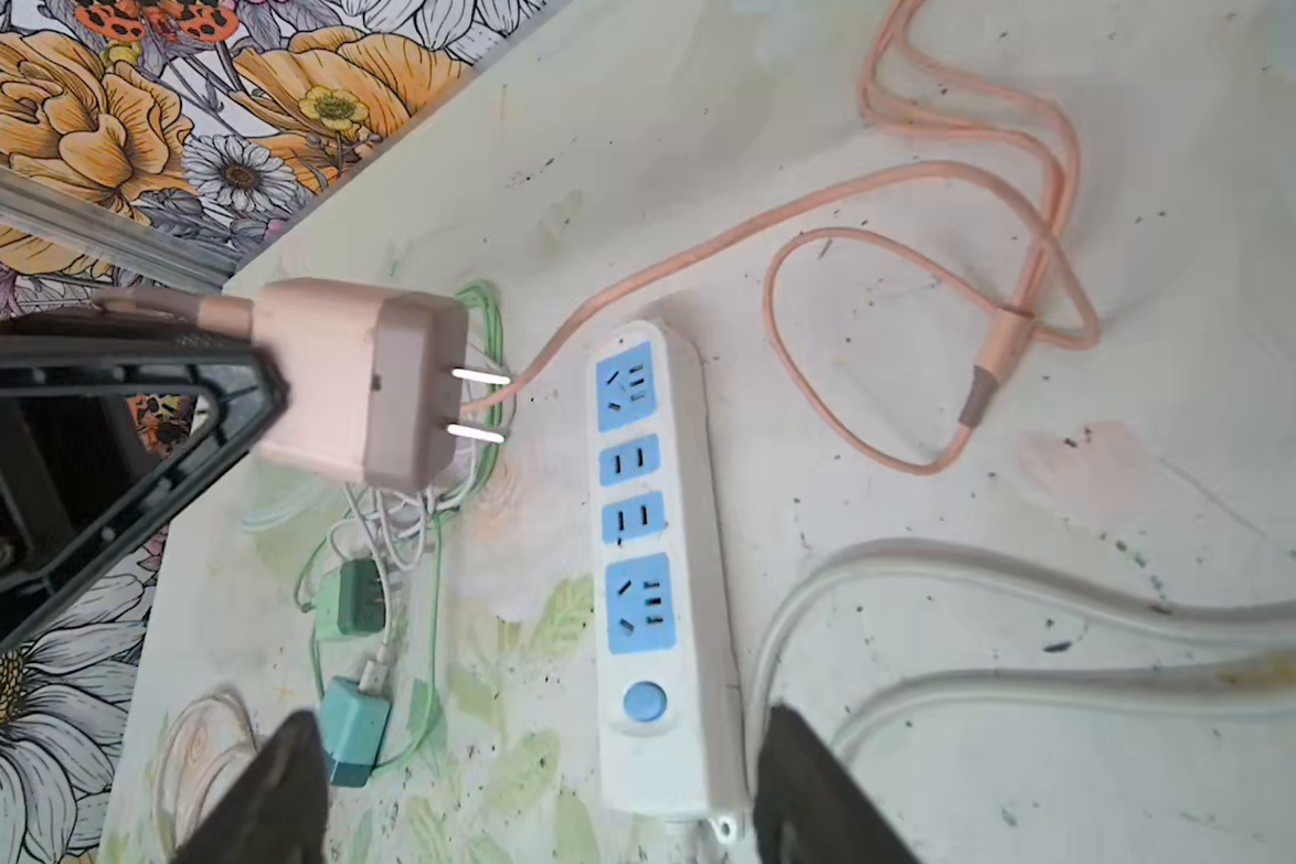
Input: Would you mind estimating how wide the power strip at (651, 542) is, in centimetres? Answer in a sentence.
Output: Side to side, the width of the power strip at (651, 542) is about 5.3 centimetres.
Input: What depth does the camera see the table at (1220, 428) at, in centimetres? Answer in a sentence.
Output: In camera coordinates, the table at (1220, 428) has a depth of 21.3 centimetres.
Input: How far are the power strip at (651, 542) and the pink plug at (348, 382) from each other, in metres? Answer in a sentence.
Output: The segment joining the power strip at (651, 542) and the pink plug at (348, 382) has a length of 0.181 metres.
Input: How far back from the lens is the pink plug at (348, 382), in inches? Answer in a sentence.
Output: Along the camera's viewing axis, the pink plug at (348, 382) is 6.7 inches out.
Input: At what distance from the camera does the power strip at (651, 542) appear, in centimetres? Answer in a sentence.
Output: The power strip at (651, 542) lies at roughly 30.9 centimetres from the camera.
